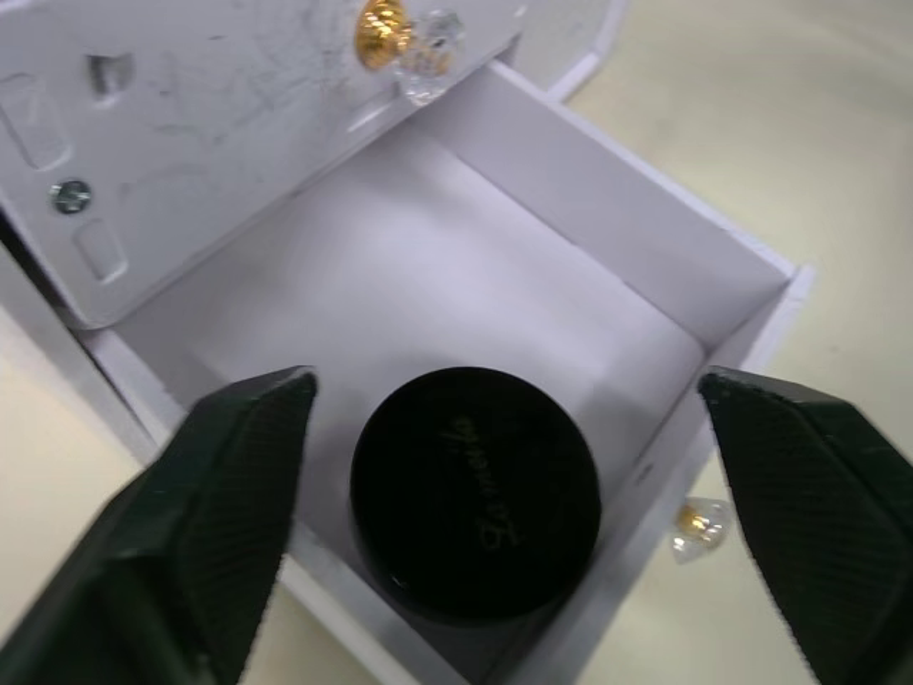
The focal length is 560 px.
A grasp on the round black-lidded compact pot at (477, 507) requires a jaw opening of about 4.5 cm.
From the viewpoint of this photo, the round black-lidded compact pot at (477, 507) is 9.8 cm away.
